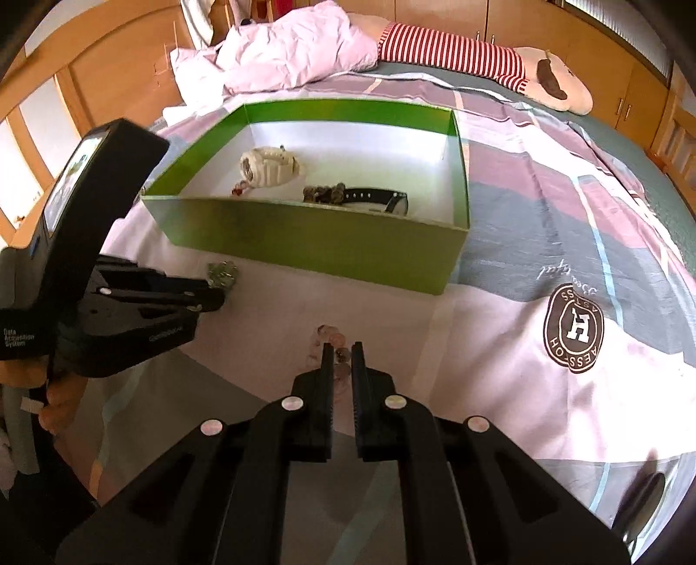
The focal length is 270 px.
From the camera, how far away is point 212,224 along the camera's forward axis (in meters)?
0.195

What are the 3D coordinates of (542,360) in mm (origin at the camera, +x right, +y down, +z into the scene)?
(153, 60, 159)

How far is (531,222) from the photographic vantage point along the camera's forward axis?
0.234 m

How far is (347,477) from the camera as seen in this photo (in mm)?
132

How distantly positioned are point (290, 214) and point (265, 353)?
97mm

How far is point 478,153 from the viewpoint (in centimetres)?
31.1

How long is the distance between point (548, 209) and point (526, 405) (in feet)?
0.767

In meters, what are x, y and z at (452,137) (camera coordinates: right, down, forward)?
(0.113, -0.153, 0.234)

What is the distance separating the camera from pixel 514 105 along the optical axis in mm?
435

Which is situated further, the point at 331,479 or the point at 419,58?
the point at 419,58

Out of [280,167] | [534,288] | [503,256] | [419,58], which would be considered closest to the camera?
[534,288]

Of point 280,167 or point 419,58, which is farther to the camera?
point 419,58

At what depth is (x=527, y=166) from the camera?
295 mm

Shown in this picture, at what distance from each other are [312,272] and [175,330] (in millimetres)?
125

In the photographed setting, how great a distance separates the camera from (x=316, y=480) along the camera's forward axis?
5.19 inches

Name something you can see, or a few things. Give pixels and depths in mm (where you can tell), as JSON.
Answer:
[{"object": "green box", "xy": [322, 243], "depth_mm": 181}, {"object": "black band", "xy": [373, 198]}, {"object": "white watch", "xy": [270, 167], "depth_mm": 260}, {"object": "greenish crystal bracelet", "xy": [223, 273]}, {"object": "crumpled pink quilt", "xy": [296, 47]}, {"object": "striped plush toy", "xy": [478, 57]}]

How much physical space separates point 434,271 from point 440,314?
3.5 centimetres

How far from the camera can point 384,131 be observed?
0.286m
